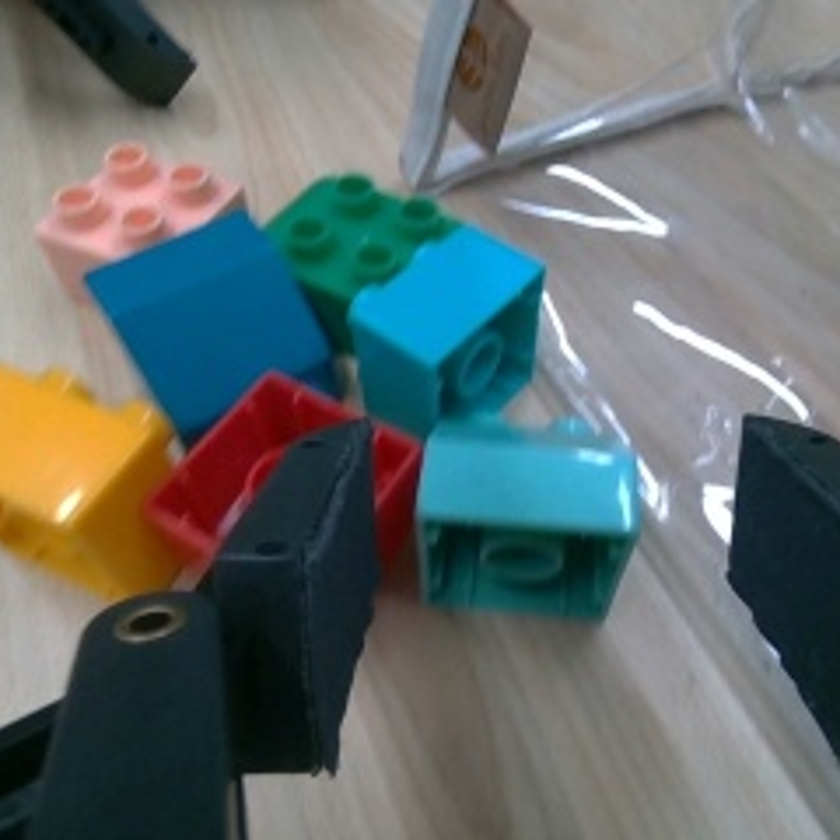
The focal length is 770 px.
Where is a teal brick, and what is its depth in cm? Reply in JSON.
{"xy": [523, 516], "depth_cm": 10.7}
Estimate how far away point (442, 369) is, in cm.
13.4
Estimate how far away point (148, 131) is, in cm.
21.3
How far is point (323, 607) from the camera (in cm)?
7.1
